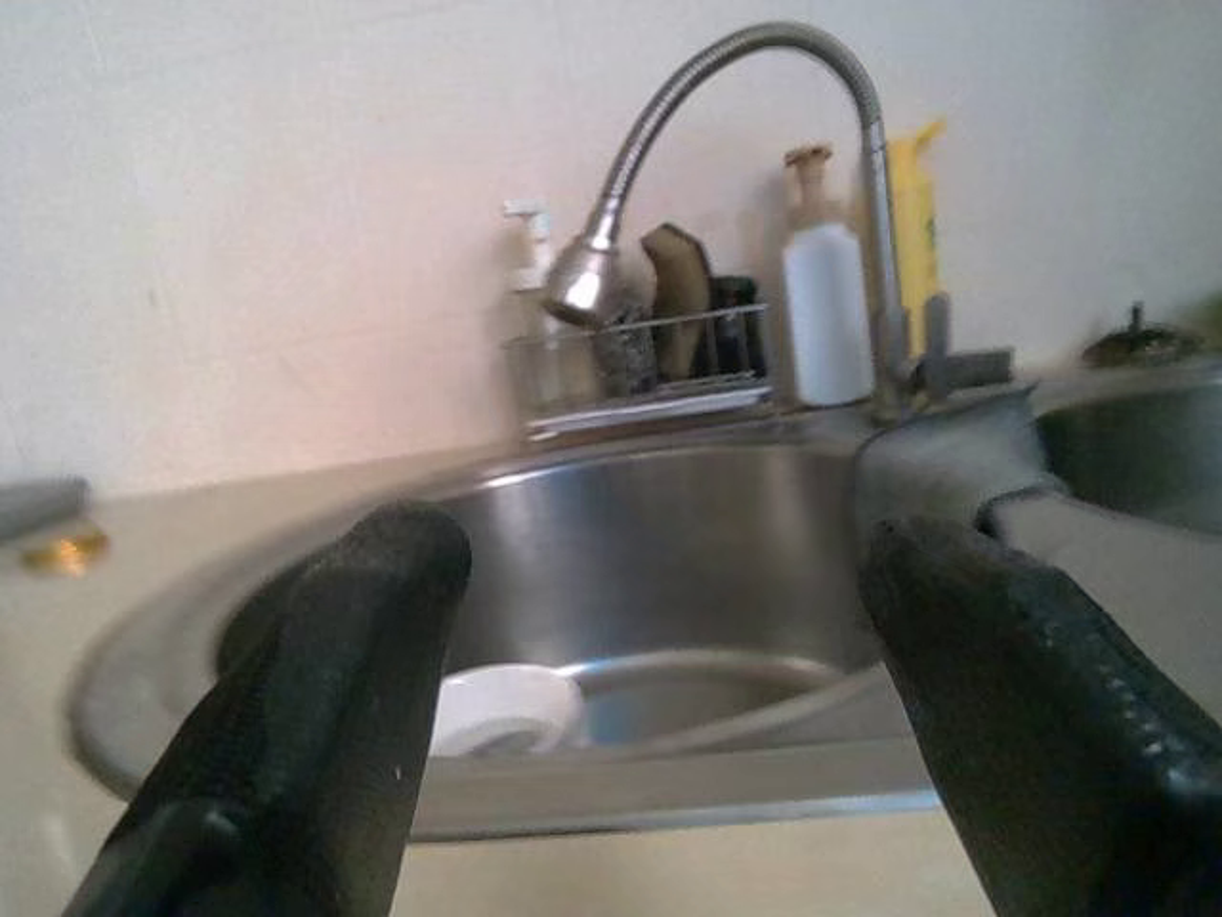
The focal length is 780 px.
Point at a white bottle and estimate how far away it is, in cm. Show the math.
Position in the image: (825, 281)
Opposite edges: (809, 148), (837, 403)
Span in the image = √((837 − 809)² + (403 − 148)²) = 257 px
Physical span ≈ 19.0 cm
Depth = focal length × physical span ÷ span in the image = 780 × 19.0 ÷ 257 = 57.7 cm
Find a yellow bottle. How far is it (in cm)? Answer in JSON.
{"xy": [909, 180], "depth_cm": 57.7}
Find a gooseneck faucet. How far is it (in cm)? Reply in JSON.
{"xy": [583, 281], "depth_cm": 41.1}
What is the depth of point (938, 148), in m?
0.598
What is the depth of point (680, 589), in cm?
56.7
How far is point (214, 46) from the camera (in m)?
0.629
